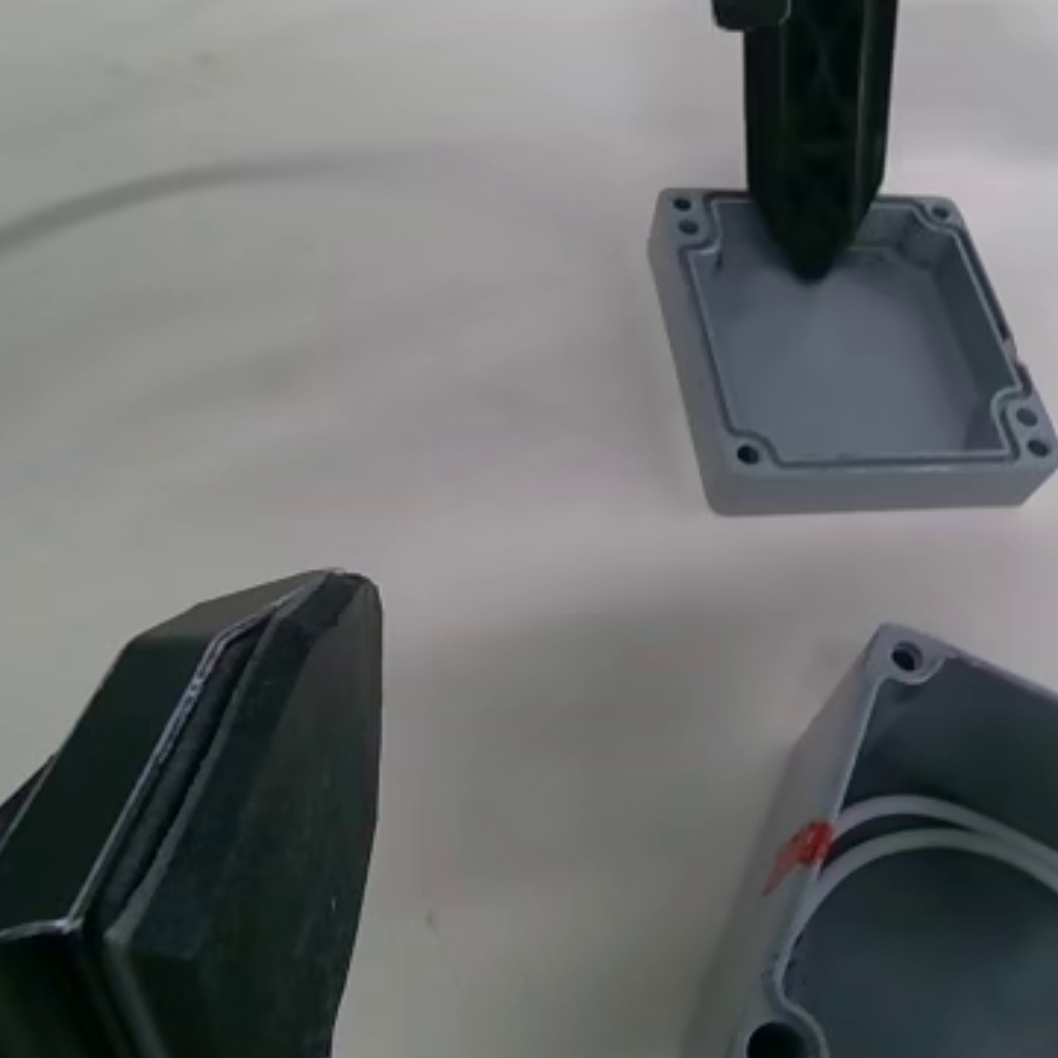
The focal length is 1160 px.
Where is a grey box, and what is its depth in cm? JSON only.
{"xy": [865, 389], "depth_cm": 23.6}
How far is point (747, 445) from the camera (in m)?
0.212
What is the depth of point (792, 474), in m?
0.213
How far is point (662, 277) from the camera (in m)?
0.241
